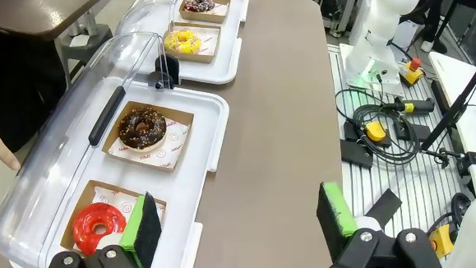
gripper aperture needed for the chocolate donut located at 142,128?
8.8 centimetres wide.
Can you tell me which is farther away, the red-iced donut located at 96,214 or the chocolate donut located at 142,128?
The chocolate donut, by depth.
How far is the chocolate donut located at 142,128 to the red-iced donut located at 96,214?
Best guess: 18.7 centimetres.
